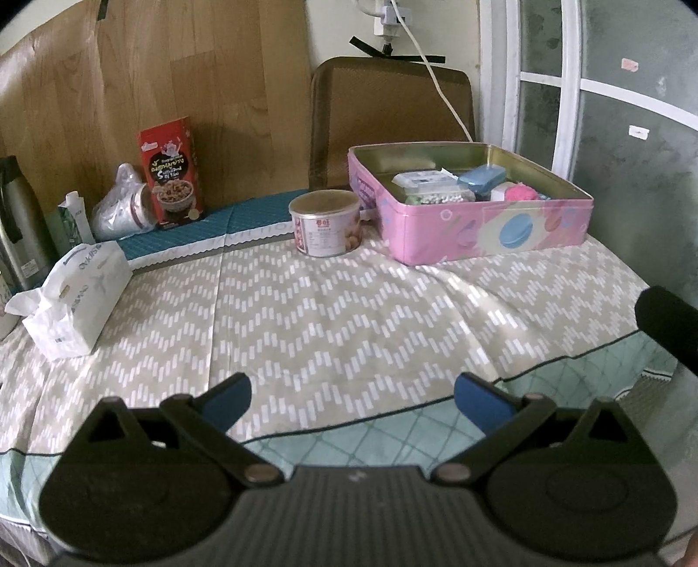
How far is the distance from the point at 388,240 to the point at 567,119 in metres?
0.444

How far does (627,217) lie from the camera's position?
388 millimetres

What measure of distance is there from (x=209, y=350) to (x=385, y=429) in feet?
0.528

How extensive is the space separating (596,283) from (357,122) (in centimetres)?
51.2

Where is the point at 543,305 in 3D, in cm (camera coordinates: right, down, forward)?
(18.7, 1.0, 28.6)

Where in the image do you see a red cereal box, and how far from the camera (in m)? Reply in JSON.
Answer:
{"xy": [171, 175], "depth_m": 0.443}

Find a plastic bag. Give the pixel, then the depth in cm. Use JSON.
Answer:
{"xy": [118, 205], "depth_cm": 45.4}

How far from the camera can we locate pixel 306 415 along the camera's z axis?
0.688 ft

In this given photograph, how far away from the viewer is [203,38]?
15.56 inches

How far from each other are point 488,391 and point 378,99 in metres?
0.617

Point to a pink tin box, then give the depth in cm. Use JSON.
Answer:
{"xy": [489, 227], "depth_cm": 32.9}

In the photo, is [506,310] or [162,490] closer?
[162,490]

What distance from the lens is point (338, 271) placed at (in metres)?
0.335

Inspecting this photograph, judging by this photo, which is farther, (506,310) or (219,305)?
(219,305)

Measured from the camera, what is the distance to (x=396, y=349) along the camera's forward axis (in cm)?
25.5

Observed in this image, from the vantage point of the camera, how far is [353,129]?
1.916ft

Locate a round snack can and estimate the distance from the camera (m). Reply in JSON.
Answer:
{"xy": [326, 225], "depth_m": 0.340}

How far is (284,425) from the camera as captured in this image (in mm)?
203

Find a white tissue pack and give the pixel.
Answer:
[76, 301]

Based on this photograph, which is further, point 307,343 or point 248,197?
point 248,197

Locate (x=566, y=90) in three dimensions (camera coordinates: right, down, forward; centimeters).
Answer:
(38.1, -37.4, 40.3)

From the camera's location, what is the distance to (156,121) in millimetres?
459

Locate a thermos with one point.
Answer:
(20, 227)
